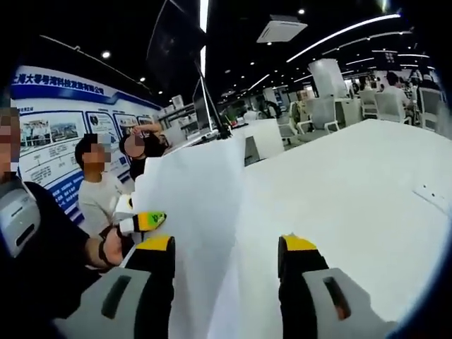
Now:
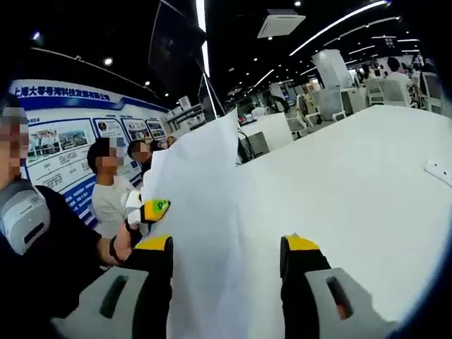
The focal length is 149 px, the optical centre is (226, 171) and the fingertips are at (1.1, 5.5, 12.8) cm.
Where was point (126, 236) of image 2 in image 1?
[117, 241]
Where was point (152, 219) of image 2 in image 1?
[146, 229]
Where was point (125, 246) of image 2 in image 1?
[115, 251]
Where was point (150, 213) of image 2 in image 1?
[145, 224]
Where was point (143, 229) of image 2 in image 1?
[135, 237]
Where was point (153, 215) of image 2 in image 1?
[148, 226]
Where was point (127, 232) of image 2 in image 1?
[118, 238]
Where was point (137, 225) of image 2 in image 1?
[129, 233]
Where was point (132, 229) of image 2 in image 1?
[124, 236]
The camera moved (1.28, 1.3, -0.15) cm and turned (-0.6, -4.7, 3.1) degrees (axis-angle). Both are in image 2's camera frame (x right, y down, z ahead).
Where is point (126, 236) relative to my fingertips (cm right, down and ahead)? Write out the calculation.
In image 1: (117, 241)
Lens distortion: too large to triangulate
Depth by eye ≈ 22.4 cm
Right of the camera ≈ -19.5 cm
Down from the camera ≈ 12.6 cm
From the fingertips = (right, down, depth) - fingertips = (-19.5, 12.6, 22.4) - (1.1, 5.5, 12.8) = (-20.6, 7.1, 9.6) cm
Would the fingertips close on that exact spot? no
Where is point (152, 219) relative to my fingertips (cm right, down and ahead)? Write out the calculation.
In image 1: (146, 229)
Lens distortion: too large to triangulate
Depth by eye ≈ 18.7 cm
Right of the camera ≈ -10.6 cm
Down from the camera ≈ 6.8 cm
From the fingertips = (right, down, depth) - fingertips = (-10.6, 6.8, 18.7) - (1.1, 5.5, 12.8) = (-11.7, 1.3, 5.9) cm
Would the fingertips close on that exact spot? no
